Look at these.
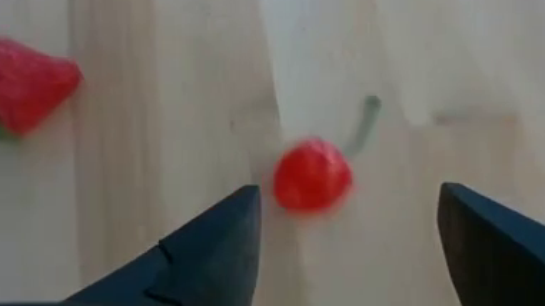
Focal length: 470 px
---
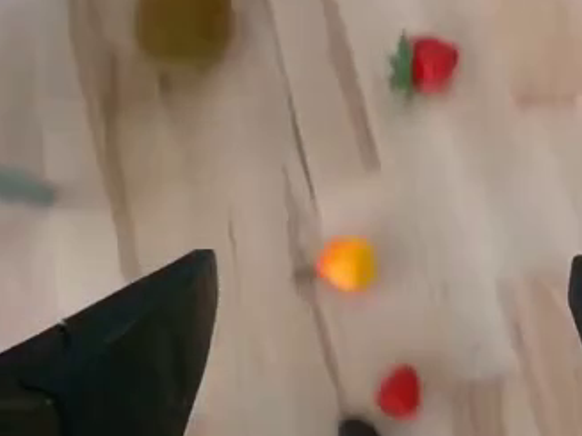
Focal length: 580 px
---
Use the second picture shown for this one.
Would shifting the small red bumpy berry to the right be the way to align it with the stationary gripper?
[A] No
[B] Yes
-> A
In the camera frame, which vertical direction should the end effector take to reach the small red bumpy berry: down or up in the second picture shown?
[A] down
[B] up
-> A
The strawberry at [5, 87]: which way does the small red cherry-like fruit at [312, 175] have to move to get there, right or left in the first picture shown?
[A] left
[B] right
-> A
